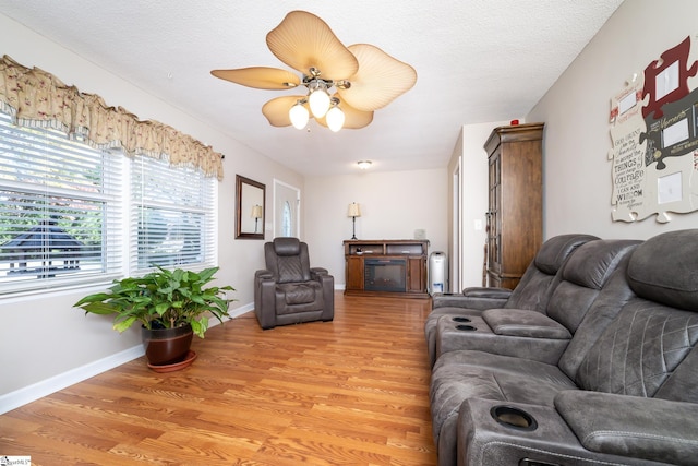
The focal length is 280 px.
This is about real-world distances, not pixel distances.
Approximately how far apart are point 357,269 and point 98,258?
12.4 feet

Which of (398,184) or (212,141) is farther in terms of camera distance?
(398,184)

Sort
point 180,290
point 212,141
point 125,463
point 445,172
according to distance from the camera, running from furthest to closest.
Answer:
point 445,172, point 212,141, point 180,290, point 125,463

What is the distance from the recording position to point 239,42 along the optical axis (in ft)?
6.21

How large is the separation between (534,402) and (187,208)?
3.32 m

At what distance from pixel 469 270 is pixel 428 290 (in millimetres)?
1961

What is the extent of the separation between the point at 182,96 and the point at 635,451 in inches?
137

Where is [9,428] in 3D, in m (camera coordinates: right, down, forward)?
(-1.85, 1.06, 1.52)

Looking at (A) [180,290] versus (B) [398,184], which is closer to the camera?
(A) [180,290]

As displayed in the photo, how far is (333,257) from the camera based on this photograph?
5.91m

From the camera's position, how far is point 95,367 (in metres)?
2.15

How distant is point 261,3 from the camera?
158 cm

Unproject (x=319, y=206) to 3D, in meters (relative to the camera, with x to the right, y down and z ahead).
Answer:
(-0.64, -0.56, 5.99)

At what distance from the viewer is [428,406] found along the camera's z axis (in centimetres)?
169

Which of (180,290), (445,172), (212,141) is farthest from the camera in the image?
(445,172)

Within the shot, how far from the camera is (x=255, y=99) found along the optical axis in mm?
2674

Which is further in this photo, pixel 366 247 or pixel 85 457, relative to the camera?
pixel 366 247

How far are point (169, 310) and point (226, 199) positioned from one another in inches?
68.3

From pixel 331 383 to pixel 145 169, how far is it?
2499mm

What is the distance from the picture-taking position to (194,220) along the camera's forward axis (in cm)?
320

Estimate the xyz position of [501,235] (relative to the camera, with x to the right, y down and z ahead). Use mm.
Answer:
(1406, 20, 2586)

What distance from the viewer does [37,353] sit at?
1.83m

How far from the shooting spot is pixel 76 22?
1749 mm
